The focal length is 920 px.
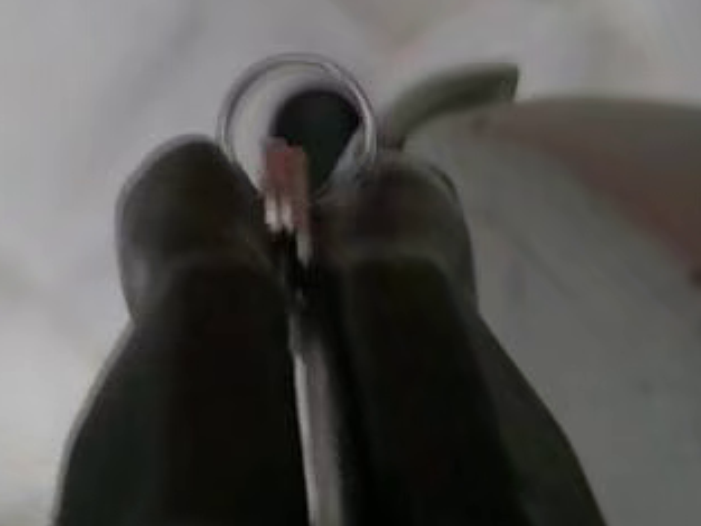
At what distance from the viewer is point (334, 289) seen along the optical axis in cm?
7.6

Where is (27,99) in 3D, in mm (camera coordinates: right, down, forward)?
(-209, -105, 553)

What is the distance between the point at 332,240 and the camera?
0.084 metres

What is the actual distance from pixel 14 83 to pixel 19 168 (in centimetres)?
5.6

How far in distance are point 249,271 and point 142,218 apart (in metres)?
0.020

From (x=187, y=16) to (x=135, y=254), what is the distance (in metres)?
0.499

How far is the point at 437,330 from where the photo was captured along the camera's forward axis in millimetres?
69

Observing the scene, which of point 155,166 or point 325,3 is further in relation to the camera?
point 325,3

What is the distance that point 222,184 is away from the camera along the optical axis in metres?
0.091

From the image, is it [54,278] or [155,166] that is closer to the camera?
[155,166]

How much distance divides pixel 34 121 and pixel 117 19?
0.285 ft

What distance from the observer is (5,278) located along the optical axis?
22.98 inches

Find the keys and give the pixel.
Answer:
[298, 128]

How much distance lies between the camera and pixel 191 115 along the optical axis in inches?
22.34

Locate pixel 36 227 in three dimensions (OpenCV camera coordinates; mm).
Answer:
(-209, -23, 579)

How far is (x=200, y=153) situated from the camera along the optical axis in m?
0.098

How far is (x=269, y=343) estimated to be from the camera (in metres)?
0.067
